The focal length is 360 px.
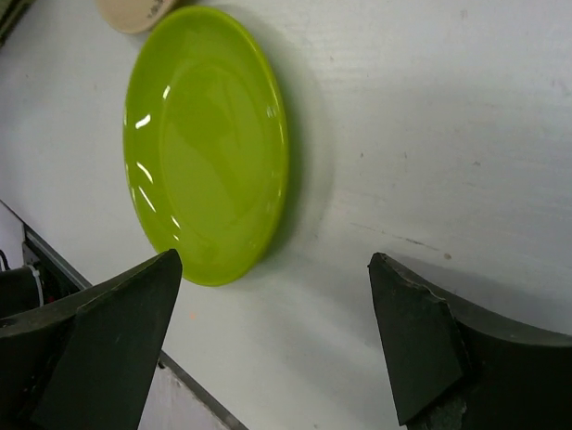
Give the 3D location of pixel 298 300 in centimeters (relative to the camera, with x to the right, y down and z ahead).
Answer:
(0.6, 4.4, 18.6)

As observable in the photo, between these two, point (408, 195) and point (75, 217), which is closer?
point (408, 195)

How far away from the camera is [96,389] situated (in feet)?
0.28

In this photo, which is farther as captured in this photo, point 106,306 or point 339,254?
point 339,254

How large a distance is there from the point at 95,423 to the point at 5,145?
25.39 inches

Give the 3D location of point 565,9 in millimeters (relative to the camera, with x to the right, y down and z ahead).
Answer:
(78, -57, 101)

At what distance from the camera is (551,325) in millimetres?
113

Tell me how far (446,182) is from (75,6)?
1.159 ft

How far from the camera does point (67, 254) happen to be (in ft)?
1.43

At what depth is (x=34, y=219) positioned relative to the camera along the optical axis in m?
0.51

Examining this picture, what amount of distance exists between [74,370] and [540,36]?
149 mm

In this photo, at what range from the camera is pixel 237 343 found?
0.23 metres

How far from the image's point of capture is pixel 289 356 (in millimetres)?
196

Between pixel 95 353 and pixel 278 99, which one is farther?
pixel 278 99

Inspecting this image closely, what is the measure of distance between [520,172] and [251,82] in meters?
0.12

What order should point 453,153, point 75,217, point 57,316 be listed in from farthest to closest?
point 75,217, point 453,153, point 57,316

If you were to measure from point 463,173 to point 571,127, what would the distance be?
0.03 meters

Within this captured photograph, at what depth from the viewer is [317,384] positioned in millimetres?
185

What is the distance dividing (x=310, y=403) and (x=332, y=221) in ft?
0.33

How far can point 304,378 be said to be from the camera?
19.0 cm

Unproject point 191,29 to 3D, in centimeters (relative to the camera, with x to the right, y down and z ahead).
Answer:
(-5.1, -9.9, 19.5)

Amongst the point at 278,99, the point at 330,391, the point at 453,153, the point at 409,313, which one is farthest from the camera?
the point at 330,391

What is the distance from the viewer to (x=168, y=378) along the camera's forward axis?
0.964 ft
